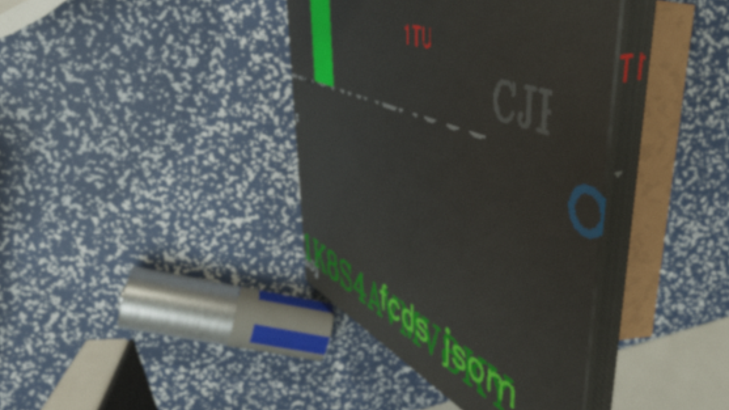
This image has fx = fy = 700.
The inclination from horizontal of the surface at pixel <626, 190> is 23 deg.
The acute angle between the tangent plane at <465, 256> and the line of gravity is 23 deg.
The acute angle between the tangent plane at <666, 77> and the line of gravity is 90 deg.
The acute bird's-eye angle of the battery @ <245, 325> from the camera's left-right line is 16 deg.
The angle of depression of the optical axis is 69 deg.
